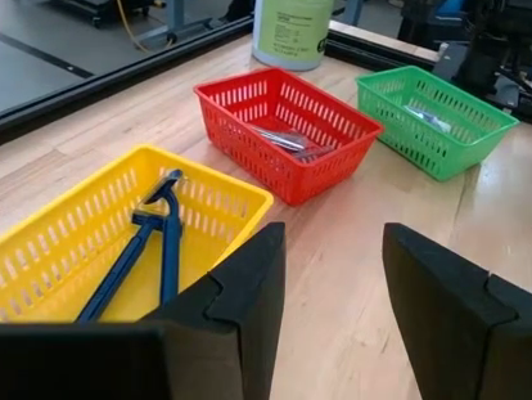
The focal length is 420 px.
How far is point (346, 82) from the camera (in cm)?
59.2
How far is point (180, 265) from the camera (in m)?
0.292
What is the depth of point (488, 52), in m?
0.571
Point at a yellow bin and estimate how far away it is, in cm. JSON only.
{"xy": [28, 279], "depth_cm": 24.2}
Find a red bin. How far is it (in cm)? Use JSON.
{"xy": [267, 99], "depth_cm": 46.3}
